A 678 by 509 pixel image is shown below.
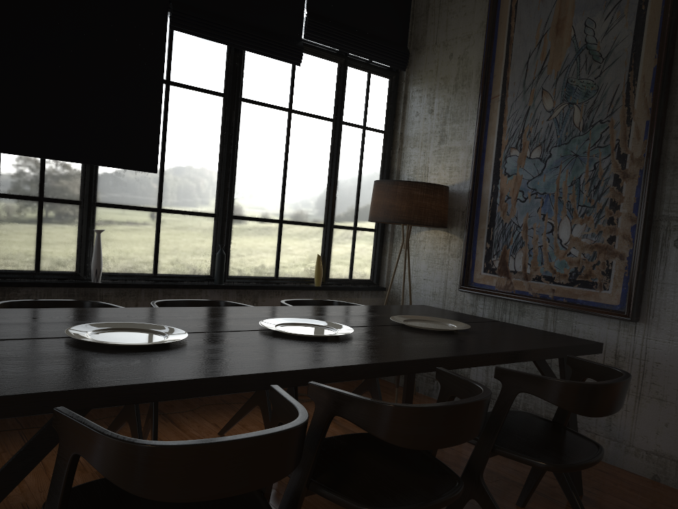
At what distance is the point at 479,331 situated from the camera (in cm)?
393

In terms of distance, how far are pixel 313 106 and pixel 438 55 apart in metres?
1.39

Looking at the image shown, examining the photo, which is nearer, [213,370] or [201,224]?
[213,370]

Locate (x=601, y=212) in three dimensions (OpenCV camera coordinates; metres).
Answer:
(2.00, -0.32, 4.63)

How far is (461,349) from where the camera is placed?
3201 millimetres

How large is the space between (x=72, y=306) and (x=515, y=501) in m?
3.00

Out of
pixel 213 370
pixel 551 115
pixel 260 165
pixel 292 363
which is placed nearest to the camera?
pixel 213 370

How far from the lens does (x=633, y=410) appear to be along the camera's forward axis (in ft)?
14.5

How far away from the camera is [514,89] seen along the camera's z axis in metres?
5.31

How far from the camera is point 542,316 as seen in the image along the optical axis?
16.5 ft

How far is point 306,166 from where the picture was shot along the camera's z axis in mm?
5888

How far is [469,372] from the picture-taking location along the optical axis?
221 inches

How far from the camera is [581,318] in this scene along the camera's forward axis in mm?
4764

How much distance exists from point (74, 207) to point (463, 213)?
3390 mm

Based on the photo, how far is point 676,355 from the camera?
4198 mm

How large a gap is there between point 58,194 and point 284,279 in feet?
7.00

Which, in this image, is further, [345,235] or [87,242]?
[345,235]

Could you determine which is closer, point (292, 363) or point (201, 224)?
point (292, 363)

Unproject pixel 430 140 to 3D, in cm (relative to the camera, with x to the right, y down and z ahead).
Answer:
(92, -115, 615)

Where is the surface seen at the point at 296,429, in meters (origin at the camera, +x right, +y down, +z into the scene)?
(-0.13, 0.52, 1.78)

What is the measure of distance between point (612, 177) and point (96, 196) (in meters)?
3.94

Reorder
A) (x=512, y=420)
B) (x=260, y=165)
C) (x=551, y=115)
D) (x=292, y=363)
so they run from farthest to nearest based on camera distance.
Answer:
1. (x=260, y=165)
2. (x=551, y=115)
3. (x=512, y=420)
4. (x=292, y=363)

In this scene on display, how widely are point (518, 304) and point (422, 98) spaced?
239 centimetres
